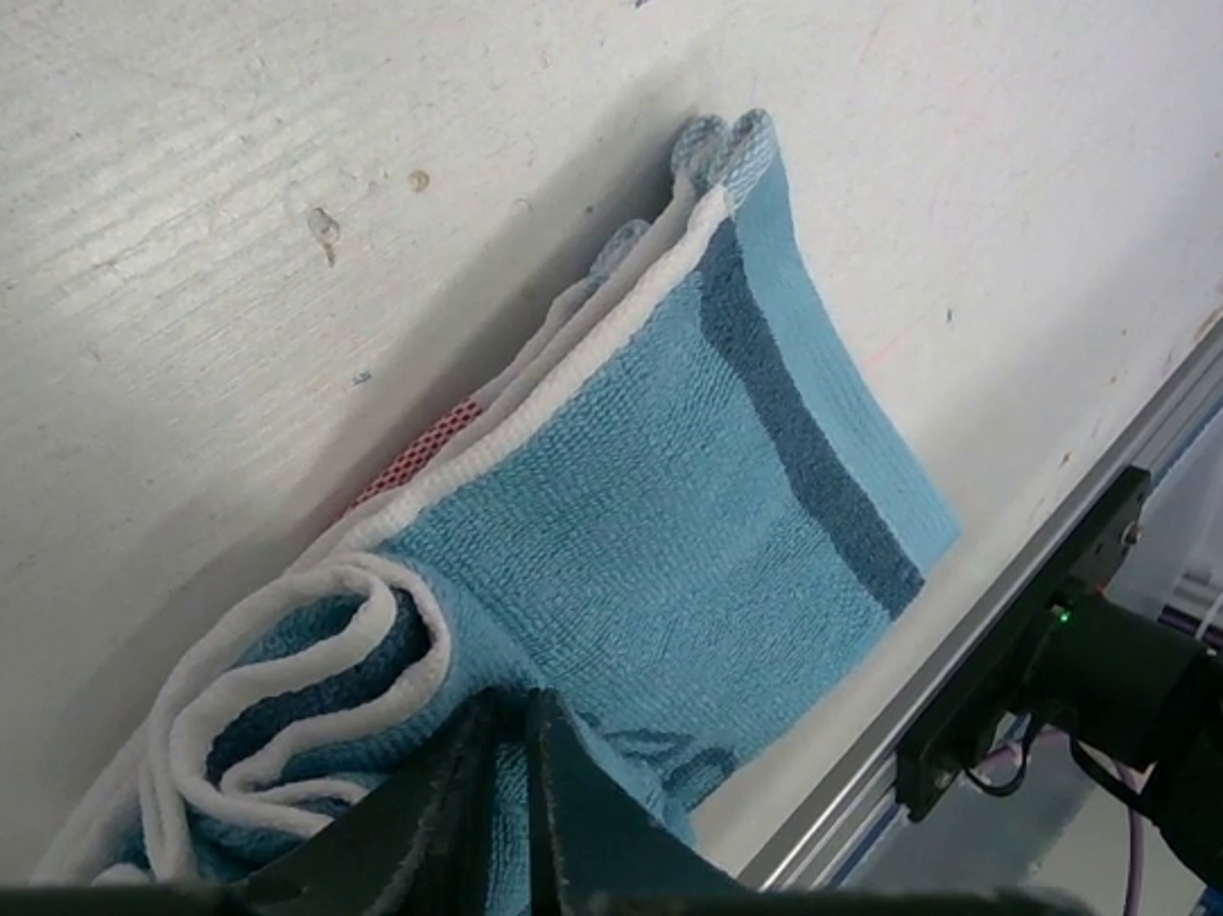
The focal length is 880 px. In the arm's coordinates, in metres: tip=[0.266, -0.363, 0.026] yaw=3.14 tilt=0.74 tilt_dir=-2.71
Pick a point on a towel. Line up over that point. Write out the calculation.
Towel: at (674, 521)
Where the gripper would land: (459, 650)
Gap right in the image ≈ 0.038 m
Gap up in the image ≈ 0.020 m
Image right, in the arm's axes = (cos(yaw), sin(yaw)) = (cos(3.14), sin(3.14)) = (-1.000, 0.002)
Image up, in the arm's axes = (-sin(yaw), cos(yaw)) = (-0.002, -1.000)
Move = gap right × image right + gap up × image up = 0.038 × (-1.000, 0.002) + 0.020 × (-0.002, -1.000) = (-0.038, -0.020) m
New position = tip + move = (0.266, -0.363) + (-0.038, -0.020) = (0.228, -0.383) m
Length of the move = √((-0.038)² + (-0.020)²) = 0.043 m
Lined up to begin with (within 0.02 m)? 0.043 ≥ 0.02, so no
